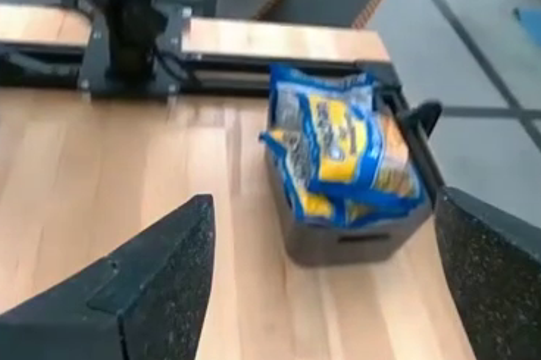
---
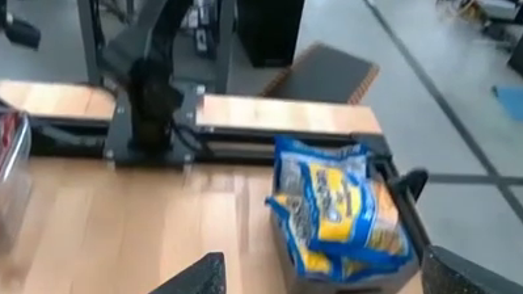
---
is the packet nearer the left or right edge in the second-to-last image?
right

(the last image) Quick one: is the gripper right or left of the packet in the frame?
left

